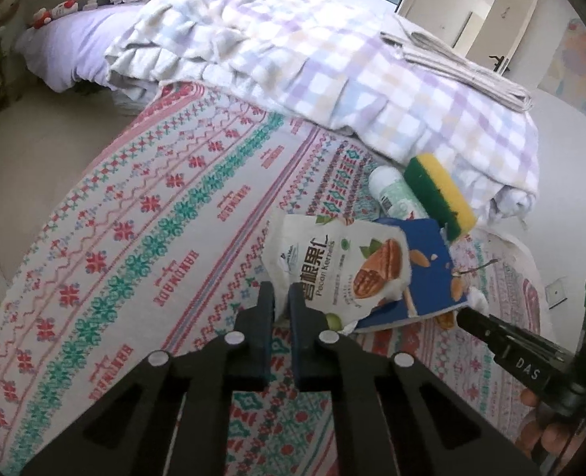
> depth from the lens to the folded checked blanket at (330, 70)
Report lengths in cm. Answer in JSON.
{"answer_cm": 20.1}
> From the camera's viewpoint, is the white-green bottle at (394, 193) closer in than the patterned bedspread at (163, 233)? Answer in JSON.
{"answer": false}
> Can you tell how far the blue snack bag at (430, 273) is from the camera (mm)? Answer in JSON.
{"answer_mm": 149}
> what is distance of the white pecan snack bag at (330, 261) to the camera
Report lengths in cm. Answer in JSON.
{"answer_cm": 14.8}
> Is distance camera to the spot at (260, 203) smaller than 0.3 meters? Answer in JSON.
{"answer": true}
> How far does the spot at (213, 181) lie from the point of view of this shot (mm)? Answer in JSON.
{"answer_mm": 179}
